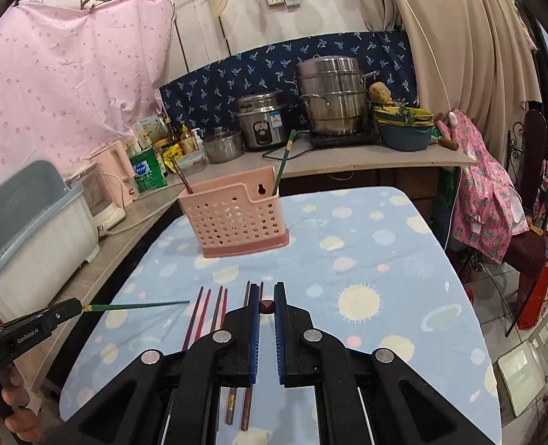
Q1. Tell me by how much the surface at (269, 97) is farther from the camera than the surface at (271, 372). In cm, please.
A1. 65.7 centimeters

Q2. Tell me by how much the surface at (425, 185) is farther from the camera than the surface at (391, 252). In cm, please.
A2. 39.7 centimeters

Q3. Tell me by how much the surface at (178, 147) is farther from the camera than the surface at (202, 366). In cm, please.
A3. 100.7 centimeters

